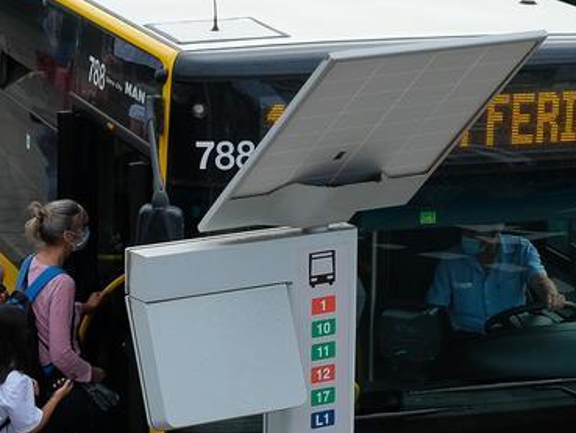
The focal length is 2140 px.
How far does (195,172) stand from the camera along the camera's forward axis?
26.2ft

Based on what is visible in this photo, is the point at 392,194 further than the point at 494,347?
No

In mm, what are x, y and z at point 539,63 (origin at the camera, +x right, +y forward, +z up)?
(973, 8365, 595)

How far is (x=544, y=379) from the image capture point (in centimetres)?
849

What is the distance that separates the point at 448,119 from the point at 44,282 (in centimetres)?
350

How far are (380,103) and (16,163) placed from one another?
509cm

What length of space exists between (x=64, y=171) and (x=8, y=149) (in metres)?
1.23

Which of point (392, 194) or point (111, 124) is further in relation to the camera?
point (111, 124)

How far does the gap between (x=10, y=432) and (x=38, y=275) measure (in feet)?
2.11

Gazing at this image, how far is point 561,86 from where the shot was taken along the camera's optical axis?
27.5 ft

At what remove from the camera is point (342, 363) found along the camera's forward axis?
574 cm

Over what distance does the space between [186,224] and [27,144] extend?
6.82 feet

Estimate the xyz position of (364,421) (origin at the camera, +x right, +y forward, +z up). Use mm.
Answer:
(288, 8216, -775)

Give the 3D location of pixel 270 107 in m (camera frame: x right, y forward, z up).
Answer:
(-0.06, 8.01, 0.41)

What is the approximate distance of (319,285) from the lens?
5587 mm

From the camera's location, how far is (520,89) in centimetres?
832

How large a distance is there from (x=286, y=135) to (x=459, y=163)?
3.17 metres

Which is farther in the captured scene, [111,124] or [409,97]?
[111,124]

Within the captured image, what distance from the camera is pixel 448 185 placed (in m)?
8.22

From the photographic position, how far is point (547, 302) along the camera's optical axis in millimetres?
8481

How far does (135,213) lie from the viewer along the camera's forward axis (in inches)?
324
